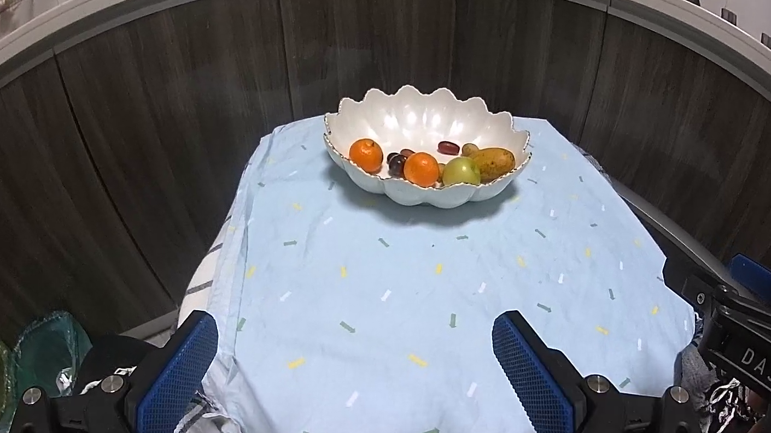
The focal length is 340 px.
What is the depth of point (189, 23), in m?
0.42
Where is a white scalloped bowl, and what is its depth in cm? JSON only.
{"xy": [403, 125], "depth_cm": 52.2}
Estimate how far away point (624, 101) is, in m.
0.43
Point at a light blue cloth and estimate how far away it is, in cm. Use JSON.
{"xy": [414, 284], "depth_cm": 31.5}
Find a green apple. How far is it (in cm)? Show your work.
Pixel: (460, 172)
Endpoints: (442, 171), (479, 170)
Apparent size = sqrt((479 - 442)^2 + (171 - 170)^2) = 37 px
Actual size: about 4.5 cm
Distance = focal length * actual size / apparent size = 340 * 4.5 / 37 = 41.4 cm
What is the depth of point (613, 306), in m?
0.26
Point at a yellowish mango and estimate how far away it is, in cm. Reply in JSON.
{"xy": [493, 162], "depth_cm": 38.9}
